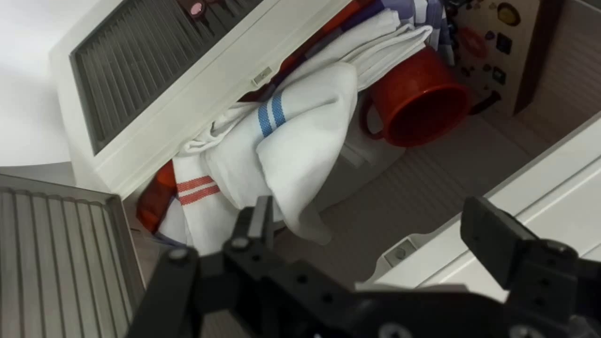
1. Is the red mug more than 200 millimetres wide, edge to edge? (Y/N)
N
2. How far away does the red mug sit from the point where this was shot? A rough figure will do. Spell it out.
three hundred sixty-six millimetres
